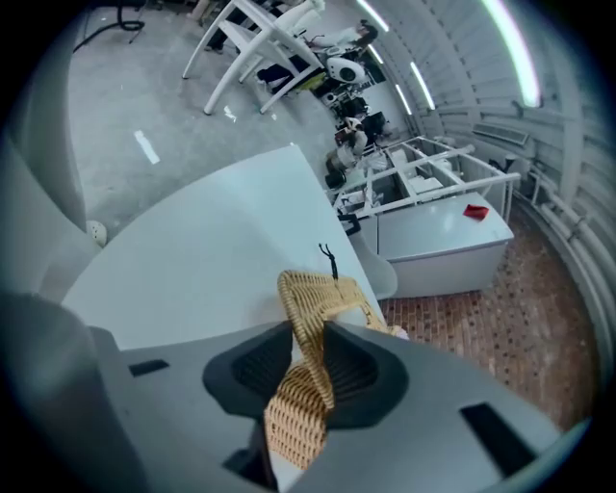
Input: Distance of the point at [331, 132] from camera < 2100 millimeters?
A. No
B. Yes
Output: A
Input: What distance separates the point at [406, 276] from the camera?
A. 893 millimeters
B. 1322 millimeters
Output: A
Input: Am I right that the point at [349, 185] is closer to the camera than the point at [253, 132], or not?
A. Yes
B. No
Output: B
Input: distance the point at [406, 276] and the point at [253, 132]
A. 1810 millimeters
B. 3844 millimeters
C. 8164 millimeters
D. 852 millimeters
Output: A
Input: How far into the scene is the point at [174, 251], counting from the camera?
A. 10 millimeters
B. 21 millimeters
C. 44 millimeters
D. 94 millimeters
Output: D
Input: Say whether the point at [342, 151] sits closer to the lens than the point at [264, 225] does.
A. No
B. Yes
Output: A
